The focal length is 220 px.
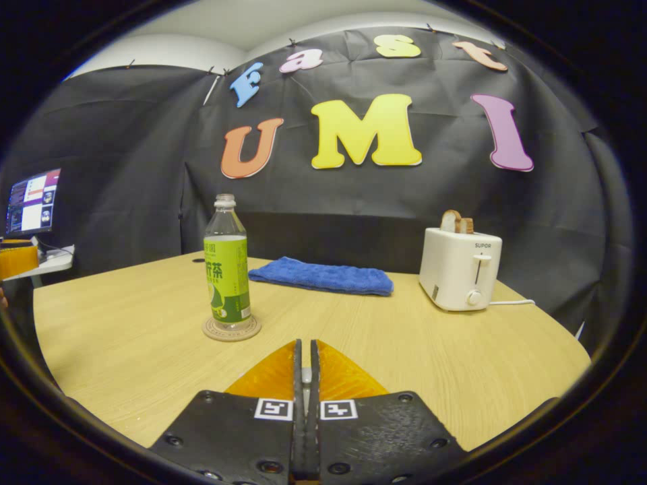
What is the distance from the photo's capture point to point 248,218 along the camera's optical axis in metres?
0.765

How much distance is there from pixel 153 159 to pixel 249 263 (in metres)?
0.911

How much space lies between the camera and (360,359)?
219 mm

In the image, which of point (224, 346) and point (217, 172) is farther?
point (217, 172)

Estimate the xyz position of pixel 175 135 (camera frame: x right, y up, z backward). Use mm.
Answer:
(-848, 729, -881)

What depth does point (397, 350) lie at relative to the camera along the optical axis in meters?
0.235

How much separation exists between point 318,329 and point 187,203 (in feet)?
3.305

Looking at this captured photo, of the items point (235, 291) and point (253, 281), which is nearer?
point (235, 291)

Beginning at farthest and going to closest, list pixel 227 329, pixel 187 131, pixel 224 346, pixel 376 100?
1. pixel 187 131
2. pixel 376 100
3. pixel 227 329
4. pixel 224 346

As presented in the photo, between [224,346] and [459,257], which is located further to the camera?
[459,257]

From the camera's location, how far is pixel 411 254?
56.7 cm

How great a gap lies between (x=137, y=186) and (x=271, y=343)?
113.1 cm

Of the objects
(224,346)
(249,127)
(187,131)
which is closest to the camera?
(224,346)

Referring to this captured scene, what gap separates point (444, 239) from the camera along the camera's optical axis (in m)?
0.365

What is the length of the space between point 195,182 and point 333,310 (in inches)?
38.64

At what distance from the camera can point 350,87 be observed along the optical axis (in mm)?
599

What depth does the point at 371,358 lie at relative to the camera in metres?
0.222

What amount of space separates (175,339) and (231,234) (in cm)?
18.6

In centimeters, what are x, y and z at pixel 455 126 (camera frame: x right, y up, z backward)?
(39.8, 38.9, -45.7)

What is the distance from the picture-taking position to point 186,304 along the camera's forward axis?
32.8 cm

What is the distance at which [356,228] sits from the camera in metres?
0.619

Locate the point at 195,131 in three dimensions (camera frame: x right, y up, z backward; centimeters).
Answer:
(-75.7, 77.6, -95.7)

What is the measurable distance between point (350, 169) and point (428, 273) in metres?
0.408
